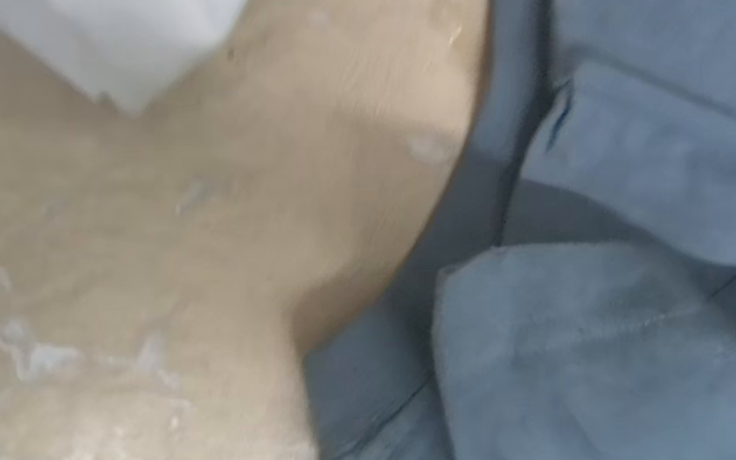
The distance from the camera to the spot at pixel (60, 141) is 0.148 m.
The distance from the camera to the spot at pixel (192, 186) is 0.153 m.
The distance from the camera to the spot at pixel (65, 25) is 0.111 m.
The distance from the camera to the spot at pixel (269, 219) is 0.157 m.
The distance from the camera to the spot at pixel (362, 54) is 0.156 m.
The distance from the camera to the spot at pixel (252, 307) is 0.158 m.
